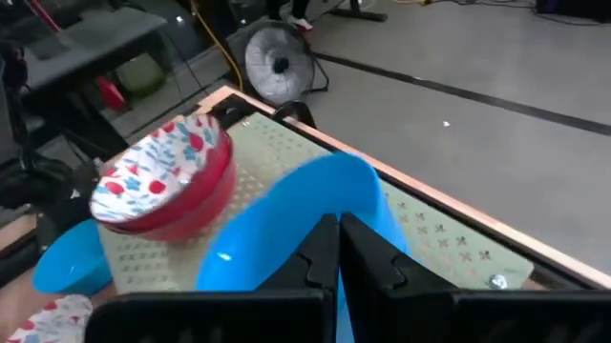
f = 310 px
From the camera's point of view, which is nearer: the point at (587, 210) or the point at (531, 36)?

the point at (587, 210)

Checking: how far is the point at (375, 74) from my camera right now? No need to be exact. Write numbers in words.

eighty-six inches

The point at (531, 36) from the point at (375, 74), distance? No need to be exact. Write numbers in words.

forty inches

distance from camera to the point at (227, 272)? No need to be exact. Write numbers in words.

seven inches

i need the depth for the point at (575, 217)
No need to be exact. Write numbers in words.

forty-four inches

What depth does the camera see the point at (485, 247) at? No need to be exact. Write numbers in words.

eight inches

